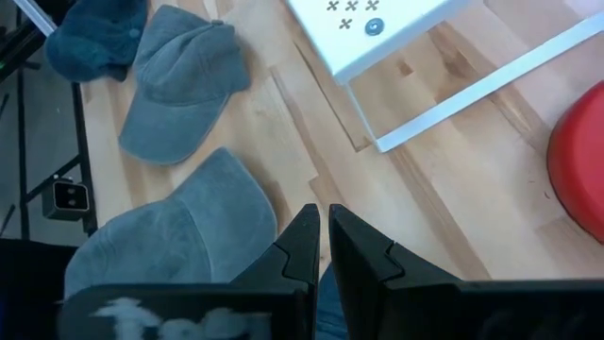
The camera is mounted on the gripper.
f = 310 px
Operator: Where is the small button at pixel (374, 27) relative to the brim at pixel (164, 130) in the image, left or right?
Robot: Right.
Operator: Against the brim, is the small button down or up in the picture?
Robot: Up.
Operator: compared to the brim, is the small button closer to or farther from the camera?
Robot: Closer.
